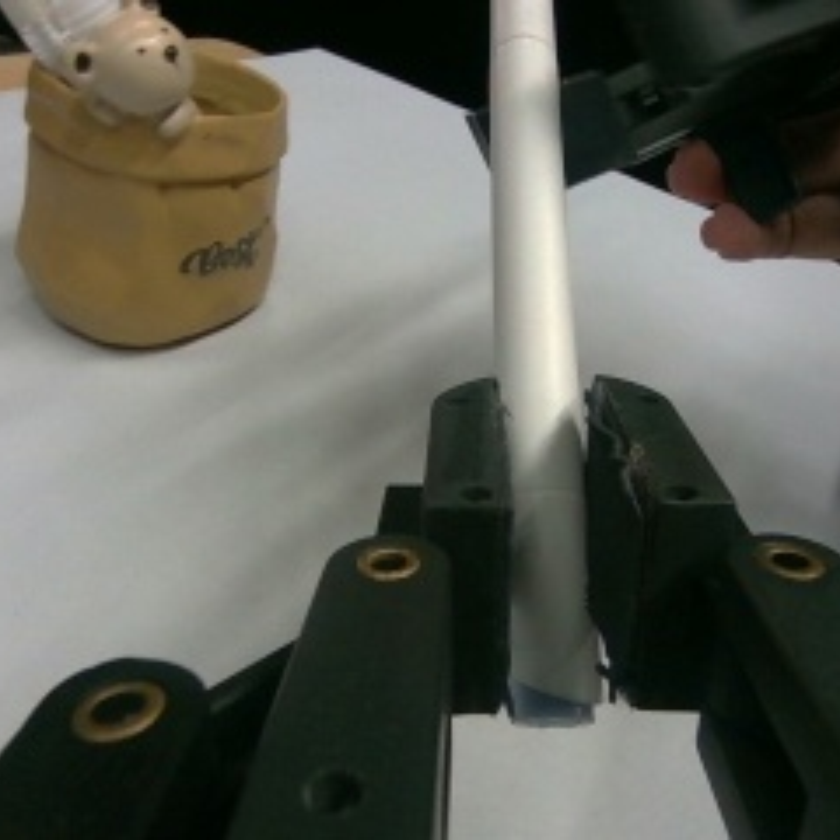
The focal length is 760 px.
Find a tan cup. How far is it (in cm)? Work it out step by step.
Position in the image: (145, 250)
Opposite edges: (26, 194), (274, 194)
Span in the image = 274 - 26 = 248 px
Physical span: about 7.5 cm
Depth = focal length * physical span / span in the image = 760 * 7.5 / 248 = 23.0 cm
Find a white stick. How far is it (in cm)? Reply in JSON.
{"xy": [551, 638], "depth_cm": 8.6}
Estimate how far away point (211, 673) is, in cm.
17.1
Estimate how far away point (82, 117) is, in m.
0.210
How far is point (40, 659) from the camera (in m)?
0.164
